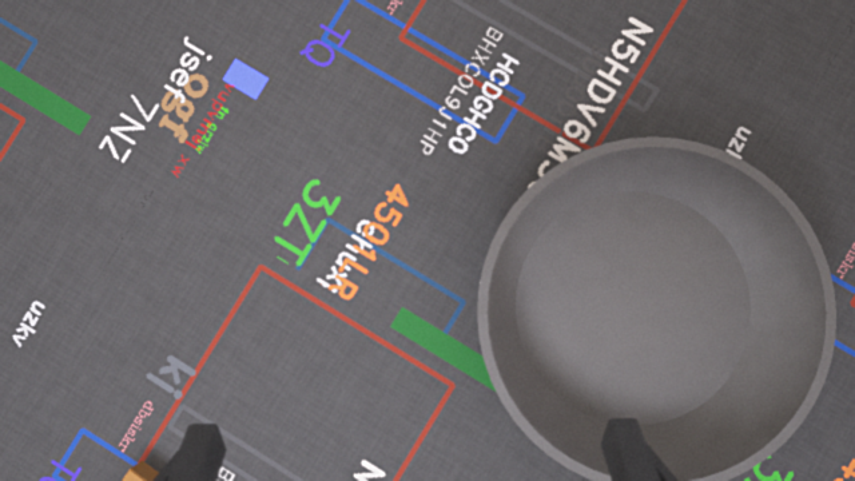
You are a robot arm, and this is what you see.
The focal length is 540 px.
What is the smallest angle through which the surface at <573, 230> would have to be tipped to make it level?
0 deg.

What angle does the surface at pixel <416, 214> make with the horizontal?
0 deg.

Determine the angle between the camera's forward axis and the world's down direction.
3 deg.

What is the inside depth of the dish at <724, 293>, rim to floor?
0.9 inches.

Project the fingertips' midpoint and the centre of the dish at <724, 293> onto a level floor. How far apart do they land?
3.2 inches.

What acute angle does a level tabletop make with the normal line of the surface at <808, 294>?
16 deg.

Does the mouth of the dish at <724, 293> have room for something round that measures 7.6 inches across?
No.

